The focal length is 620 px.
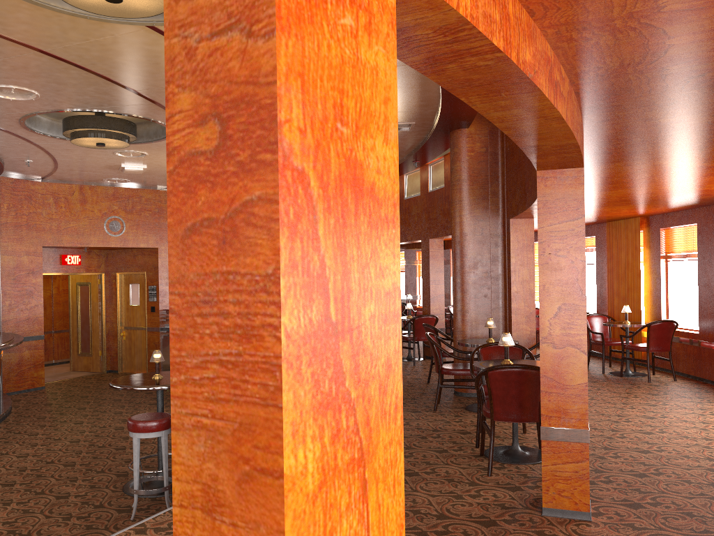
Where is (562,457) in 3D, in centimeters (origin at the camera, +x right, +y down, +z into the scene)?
(121, 107, 365)

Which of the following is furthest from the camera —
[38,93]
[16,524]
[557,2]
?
[38,93]

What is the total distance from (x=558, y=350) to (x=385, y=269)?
2785mm

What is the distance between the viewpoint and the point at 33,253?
1048 cm

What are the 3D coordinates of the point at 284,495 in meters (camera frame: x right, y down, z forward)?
(-0.11, 0.32, 0.91)

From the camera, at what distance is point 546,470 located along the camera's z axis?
3678 mm

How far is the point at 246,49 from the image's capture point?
950mm

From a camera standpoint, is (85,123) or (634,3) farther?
(85,123)

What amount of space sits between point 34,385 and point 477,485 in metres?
8.86

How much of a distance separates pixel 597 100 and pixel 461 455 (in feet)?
10.0

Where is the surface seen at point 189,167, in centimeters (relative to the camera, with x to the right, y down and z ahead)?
(-28, -18, 104)

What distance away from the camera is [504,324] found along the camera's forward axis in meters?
7.23

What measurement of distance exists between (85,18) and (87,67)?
1057mm

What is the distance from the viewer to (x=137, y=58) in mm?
4931

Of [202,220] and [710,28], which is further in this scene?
[710,28]

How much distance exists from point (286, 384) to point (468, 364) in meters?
6.09

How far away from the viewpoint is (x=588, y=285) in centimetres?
1088

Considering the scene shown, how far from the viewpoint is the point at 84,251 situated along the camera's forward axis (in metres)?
11.9

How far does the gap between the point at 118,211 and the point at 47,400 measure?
3.60m

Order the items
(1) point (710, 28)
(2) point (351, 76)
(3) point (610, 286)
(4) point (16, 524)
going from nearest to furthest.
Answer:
(2) point (351, 76) → (1) point (710, 28) → (4) point (16, 524) → (3) point (610, 286)

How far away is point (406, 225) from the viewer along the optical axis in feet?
37.3

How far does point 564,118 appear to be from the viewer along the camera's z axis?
2455 mm

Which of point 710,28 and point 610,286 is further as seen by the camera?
point 610,286
